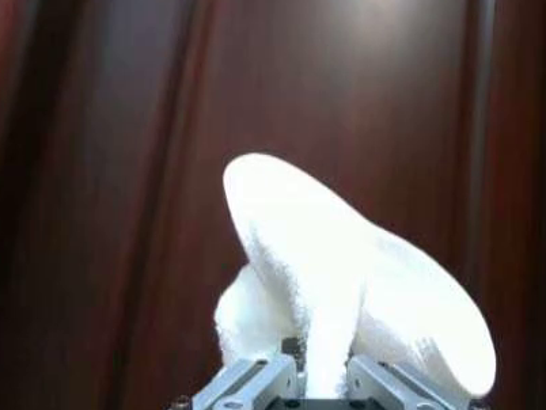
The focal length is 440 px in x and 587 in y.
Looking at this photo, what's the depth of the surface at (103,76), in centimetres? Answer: Roughly 51.5 centimetres from the viewpoint.
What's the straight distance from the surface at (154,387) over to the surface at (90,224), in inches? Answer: It comes to 5.8 inches.
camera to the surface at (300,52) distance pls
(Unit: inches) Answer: Approximately 22.6 inches.
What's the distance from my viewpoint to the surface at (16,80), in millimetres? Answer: 420 millimetres from the camera.
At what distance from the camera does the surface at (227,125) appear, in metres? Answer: 0.541 metres.
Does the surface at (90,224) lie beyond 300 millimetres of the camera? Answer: yes
